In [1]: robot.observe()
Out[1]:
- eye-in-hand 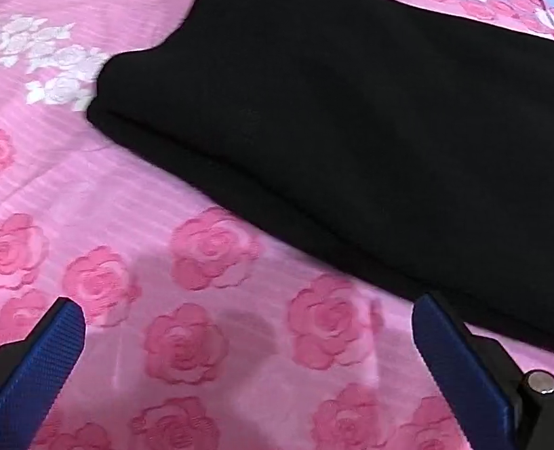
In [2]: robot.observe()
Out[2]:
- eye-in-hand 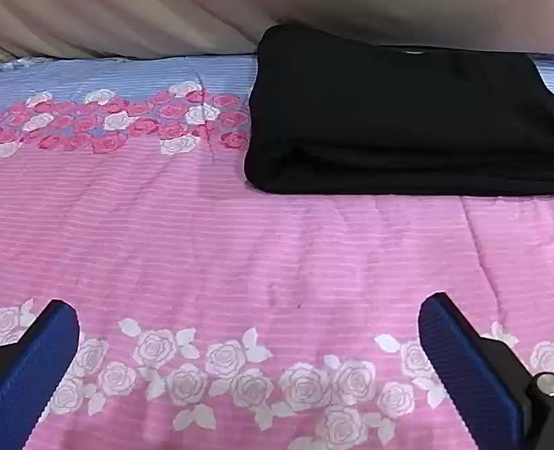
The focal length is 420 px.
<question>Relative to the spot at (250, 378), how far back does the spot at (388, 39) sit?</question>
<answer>22.1 cm</answer>
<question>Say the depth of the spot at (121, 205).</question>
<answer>30.5 cm</answer>
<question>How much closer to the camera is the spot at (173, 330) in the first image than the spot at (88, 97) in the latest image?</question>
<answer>28.8 cm</answer>
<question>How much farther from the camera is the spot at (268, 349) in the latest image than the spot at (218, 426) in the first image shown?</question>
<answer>8.5 cm</answer>
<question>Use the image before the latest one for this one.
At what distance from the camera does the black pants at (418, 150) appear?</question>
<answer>19.6 cm</answer>
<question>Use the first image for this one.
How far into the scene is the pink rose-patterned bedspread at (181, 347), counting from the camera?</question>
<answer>15.1 cm</answer>
